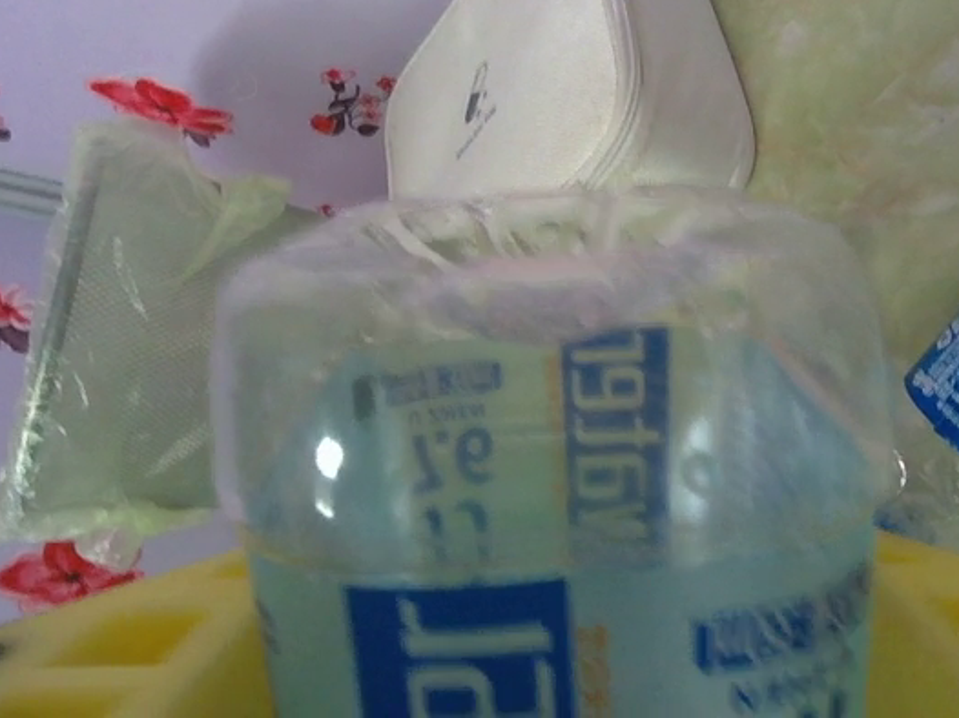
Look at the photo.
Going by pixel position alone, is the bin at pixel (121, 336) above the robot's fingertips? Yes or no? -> Yes.
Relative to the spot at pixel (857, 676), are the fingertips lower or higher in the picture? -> Higher.
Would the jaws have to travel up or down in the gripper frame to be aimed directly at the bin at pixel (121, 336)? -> Down.
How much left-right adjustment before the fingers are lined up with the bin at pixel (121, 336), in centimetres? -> Left: 23.6 centimetres.
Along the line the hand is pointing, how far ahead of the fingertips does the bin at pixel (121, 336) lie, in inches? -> 10.4 inches.
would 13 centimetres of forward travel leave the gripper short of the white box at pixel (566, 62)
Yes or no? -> Yes.
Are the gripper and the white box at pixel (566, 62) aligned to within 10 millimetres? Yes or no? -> No.
